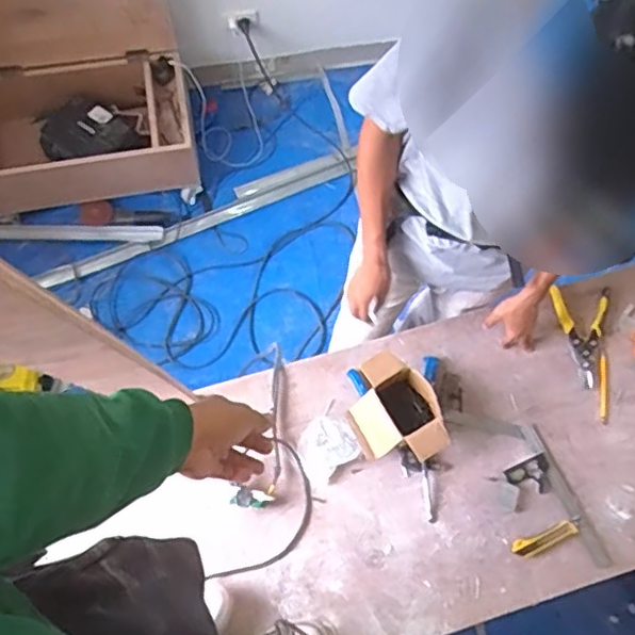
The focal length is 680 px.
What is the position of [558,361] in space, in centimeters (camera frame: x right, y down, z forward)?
(51.3, 9.4, 144.2)

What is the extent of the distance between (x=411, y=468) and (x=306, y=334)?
877mm

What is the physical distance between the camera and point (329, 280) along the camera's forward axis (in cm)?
219.7

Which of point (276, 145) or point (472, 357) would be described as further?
point (276, 145)

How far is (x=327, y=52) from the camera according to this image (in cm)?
228.6

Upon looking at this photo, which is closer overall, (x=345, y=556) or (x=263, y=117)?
(x=345, y=556)

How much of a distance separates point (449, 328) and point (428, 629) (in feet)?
1.98

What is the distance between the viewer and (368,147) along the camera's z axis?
113.2 centimetres

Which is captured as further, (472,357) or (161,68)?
(161,68)

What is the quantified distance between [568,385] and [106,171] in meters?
1.46

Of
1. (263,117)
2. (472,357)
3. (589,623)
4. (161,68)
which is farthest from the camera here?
(263,117)

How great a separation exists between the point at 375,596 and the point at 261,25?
170.4 cm

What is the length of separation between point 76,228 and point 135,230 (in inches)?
7.27

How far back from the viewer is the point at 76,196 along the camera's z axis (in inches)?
83.52

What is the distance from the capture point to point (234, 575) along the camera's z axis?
4.305 feet

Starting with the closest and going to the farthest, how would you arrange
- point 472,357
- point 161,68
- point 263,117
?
point 472,357
point 161,68
point 263,117

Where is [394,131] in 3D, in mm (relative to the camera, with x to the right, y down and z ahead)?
(126, -303, 1106)

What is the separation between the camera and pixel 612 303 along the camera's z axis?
1466 millimetres

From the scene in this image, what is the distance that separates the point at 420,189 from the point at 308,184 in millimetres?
1123

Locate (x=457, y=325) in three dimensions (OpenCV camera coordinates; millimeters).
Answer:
(306, 17, 1484)

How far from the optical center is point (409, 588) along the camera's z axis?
1.30m

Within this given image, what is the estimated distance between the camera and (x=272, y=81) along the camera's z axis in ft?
7.58

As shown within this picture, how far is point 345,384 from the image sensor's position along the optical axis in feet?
4.70
